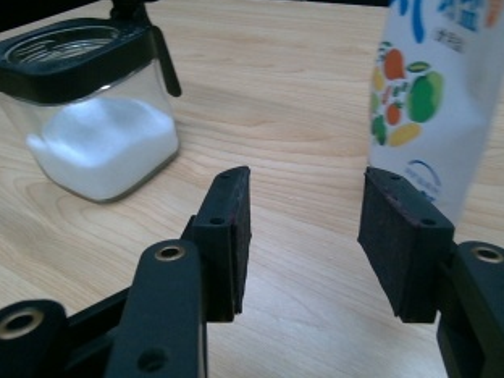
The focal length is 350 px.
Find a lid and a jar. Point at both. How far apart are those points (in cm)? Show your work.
Lid: at (47, 67), depth ≈ 15.5 cm
Jar: at (75, 76), depth ≈ 15.8 cm
Gap across the image ≈ 1.1 cm
Depth gap = 15.8 - 15.5 = 0.3 cm
Distance = sqrt(gap across the image^2 + depth gap^2) = sqrt(1.1^2 + 0.3^2) = 1.1 cm
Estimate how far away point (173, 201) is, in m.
0.205
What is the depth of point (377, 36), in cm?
39.4
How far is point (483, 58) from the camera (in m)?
0.108
